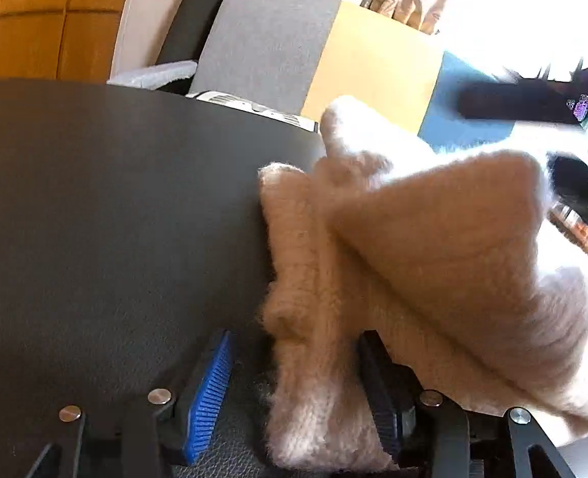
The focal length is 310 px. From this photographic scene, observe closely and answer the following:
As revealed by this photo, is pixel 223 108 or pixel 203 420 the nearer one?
pixel 203 420

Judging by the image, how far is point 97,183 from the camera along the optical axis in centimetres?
22.7

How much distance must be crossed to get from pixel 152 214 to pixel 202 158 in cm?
11.5

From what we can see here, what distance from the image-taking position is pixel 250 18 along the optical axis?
0.860m

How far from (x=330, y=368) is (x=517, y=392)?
88 millimetres

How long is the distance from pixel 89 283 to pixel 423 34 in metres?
1.187

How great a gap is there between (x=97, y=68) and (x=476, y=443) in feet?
5.170

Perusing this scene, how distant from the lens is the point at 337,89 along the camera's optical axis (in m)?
0.930

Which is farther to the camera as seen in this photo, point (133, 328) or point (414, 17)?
point (414, 17)

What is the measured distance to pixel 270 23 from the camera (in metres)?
0.864

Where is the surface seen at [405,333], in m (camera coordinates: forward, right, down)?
(0.123, 0.047, 0.039)

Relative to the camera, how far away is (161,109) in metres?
0.404

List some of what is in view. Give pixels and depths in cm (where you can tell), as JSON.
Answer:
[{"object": "cream knit garment", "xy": [422, 263]}, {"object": "black table", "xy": [65, 212], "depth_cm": 18.7}]

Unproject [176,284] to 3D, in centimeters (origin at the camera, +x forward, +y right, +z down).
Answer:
(17.1, -6.8, 2.6)

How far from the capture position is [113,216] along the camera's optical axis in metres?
0.200

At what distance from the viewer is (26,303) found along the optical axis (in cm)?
12.2

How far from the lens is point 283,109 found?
96.0 cm

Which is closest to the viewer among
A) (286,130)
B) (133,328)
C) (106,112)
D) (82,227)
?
(133,328)
